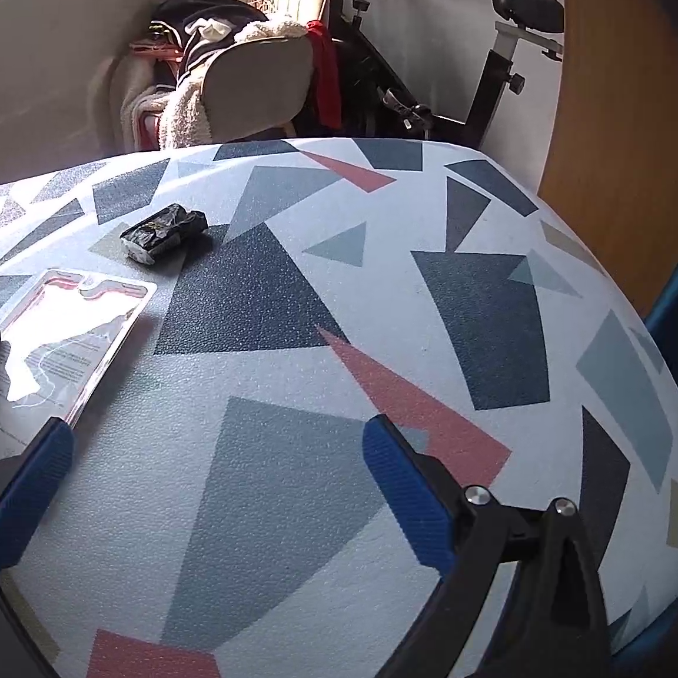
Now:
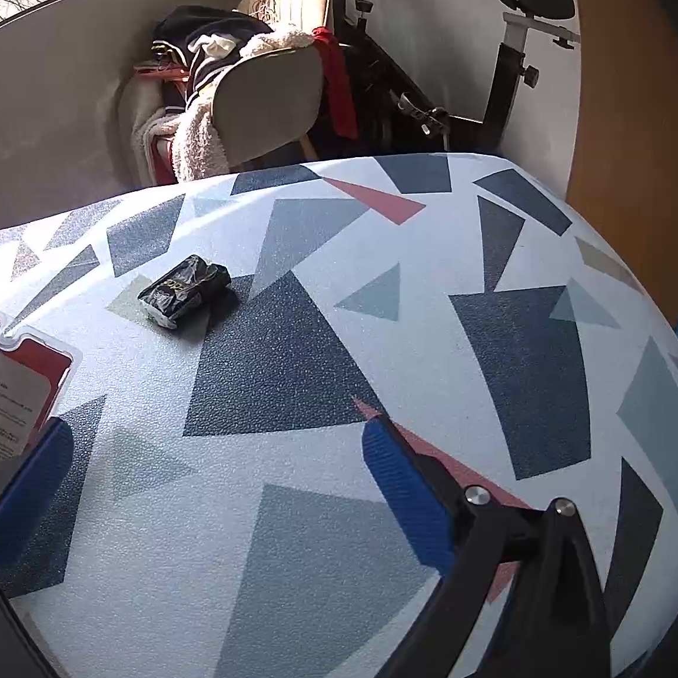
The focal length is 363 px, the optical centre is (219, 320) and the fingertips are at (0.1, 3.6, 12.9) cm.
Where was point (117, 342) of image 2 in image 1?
[96, 277]
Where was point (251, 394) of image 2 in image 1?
[220, 319]
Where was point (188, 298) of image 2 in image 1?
[167, 235]
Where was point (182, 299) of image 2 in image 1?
[162, 236]
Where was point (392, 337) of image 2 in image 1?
[356, 280]
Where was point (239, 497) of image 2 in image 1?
[205, 408]
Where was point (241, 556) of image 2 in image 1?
[205, 464]
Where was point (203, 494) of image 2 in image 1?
[170, 406]
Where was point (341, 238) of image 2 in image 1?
[313, 199]
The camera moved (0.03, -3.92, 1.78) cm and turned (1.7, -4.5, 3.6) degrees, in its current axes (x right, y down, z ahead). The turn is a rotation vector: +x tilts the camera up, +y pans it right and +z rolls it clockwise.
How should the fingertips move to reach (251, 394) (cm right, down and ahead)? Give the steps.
In image 1: (220, 319)
Lens distortion: small
With the camera's turn undone = (220, 319) rotated by (-1.7, 4.5, -3.6) degrees = (249, 329)
Shift in y = 329 − 394 = -65 px
Pixels from centre = 329 − 320 = 9 px
Depth = (focal length × move down − pixels from centre × move ahead) ÷ shift = (363 × (-3.92) − 9 × 1.78) ÷ (-65) = (-1422.96 − 16.02) ÷ (-65) = -1438.98 ÷ (-65) = 22.1 cm
Right of the camera = (x − centre x) × depth ÷ focal length = (251 − 219) × 22.1 ÷ 363 = 1.9 cm
Down from the camera = (y − centre y) × depth ÷ focal length = (394 − 320) × 22.1 ÷ 363 = 4.5 cm
Offset = (right, down, depth) − fingertips = (1.9, 4.5, 22.1) − (0.1, 3.6, 12.9) = (1.8, 0.9, 9.2) cm
Would the fingertips close on that exact spot? no
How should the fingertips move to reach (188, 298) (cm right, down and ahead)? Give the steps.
In image 1: (167, 235)
Lens distortion: small
With the camera's turn undone = (167, 235) rotated by (-1.7, 4.5, -3.6) degrees = (191, 249)
Shift in y = 249 − 298 = -49 px
Pixels from centre = 249 − 320 = -71 px
Depth = (focal length × move down − pixels from centre × move ahead) ÷ shift = (363 × (-3.92) − (-71) × 1.78) ÷ (-49) = (-1422.96 − (-126.38)) ÷ (-49) = -1296.58 ÷ (-49) = 26.5 cm
Right of the camera = (x − centre x) × depth ÷ focal length = (188 − 219) × 26.5 ÷ 363 = -2.3 cm
Down from the camera = (y − centre y) × depth ÷ focal length = (298 − 320) × 26.5 ÷ 363 = -1.6 cm
Offset = (right, down, depth) − fingertips = (-2.3, -1.6, 26.5) − (0.1, 3.6, 12.9) = (-2.4, -5.2, 13.6) cm
Would the fingertips close on that exact spot? no
